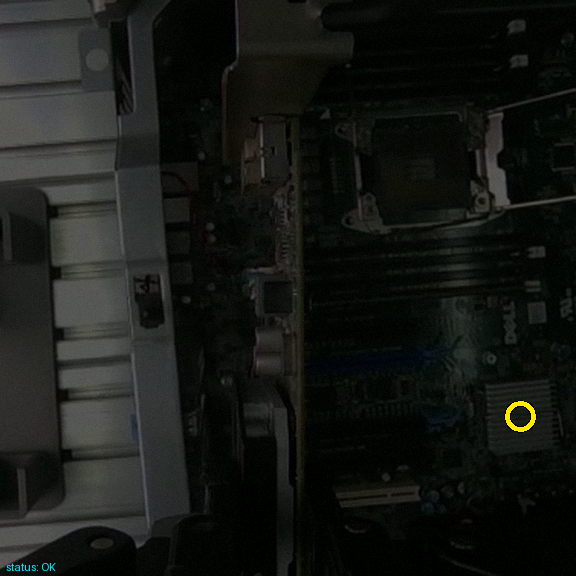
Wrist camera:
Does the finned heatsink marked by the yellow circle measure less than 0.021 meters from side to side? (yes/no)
No.
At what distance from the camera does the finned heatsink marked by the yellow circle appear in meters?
Approximately 0.372 meters.
